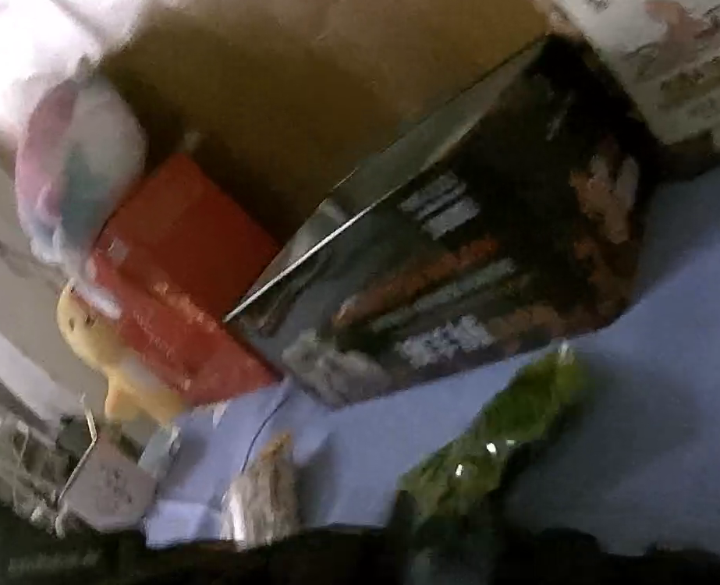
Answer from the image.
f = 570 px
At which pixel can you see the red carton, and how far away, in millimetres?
[177, 287], 450 millimetres
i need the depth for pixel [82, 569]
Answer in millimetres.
142
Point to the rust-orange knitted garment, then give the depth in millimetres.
Rust-orange knitted garment not found
